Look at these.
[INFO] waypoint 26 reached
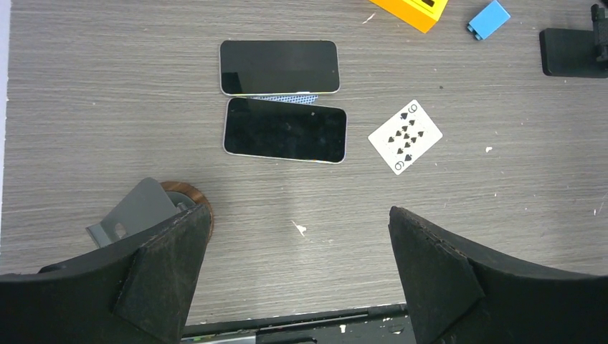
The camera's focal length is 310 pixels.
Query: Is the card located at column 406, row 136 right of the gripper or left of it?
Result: right
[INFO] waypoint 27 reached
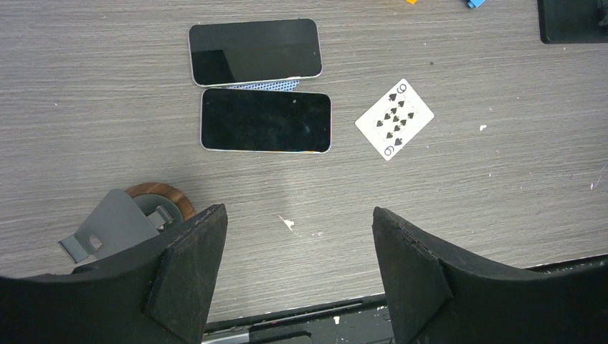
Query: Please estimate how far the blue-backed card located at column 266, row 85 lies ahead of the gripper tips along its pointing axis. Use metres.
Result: 0.225 metres
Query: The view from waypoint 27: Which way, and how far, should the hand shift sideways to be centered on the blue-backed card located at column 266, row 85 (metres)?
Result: 0.039 metres left
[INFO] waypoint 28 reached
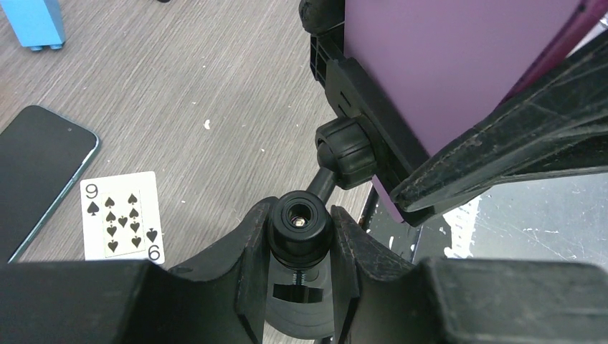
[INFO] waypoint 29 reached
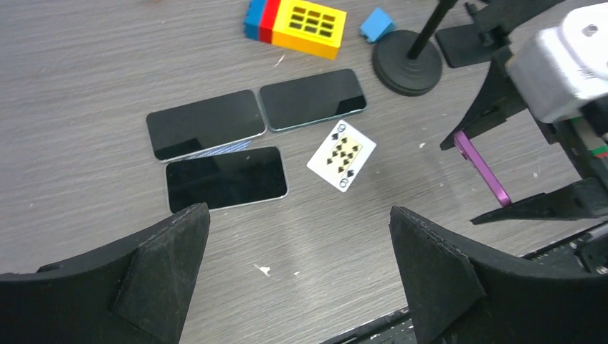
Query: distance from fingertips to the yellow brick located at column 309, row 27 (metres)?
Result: 0.366 metres
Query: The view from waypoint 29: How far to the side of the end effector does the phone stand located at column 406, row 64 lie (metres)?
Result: 0.158 metres right
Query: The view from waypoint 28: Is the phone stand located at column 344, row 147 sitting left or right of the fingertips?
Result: right
